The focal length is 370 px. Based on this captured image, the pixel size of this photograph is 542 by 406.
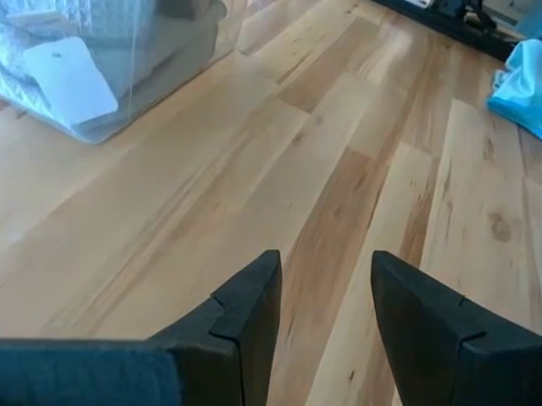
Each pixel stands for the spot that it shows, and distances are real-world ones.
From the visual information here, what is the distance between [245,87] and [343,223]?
0.167 metres

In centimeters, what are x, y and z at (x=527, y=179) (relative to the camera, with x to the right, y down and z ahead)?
(26.9, -2.4, 36.2)

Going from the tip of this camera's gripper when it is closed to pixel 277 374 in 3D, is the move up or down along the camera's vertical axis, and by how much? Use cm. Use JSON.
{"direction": "down", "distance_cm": 7.1}

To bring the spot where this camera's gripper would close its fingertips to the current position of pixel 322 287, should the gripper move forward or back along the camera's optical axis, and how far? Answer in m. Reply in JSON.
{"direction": "forward", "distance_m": 0.122}

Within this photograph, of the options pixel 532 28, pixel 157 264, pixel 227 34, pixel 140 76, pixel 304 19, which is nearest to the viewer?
pixel 157 264

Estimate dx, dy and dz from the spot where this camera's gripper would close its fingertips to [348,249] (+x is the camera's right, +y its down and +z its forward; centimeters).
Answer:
(3.6, 1.3, 14.5)

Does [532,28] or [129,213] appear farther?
[532,28]

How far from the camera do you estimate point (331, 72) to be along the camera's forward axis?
1.332 ft

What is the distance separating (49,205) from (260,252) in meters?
0.129

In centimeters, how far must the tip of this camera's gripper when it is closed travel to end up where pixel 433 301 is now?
4.1

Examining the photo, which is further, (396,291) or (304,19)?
(304,19)

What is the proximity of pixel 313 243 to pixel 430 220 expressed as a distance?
0.361 feet

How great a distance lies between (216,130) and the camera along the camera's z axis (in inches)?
11.84

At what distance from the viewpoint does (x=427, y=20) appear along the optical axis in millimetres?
581

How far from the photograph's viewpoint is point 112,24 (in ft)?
0.729

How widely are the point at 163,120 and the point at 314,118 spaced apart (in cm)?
13.5

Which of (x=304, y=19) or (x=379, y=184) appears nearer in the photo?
(x=379, y=184)

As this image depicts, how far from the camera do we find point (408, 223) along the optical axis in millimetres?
282

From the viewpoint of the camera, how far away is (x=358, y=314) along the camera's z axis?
0.223 meters

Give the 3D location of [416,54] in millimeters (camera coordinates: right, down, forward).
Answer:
(204, -209, 500)

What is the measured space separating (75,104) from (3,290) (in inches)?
4.75

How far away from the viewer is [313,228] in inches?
10.19

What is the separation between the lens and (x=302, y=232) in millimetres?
254

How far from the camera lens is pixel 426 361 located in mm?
69

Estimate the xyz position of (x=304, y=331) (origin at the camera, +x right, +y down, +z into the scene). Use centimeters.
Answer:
(1.9, 7.4, 21.0)

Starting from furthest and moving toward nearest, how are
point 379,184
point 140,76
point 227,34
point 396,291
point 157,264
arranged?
point 227,34 → point 379,184 → point 140,76 → point 157,264 → point 396,291

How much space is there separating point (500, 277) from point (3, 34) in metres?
0.371
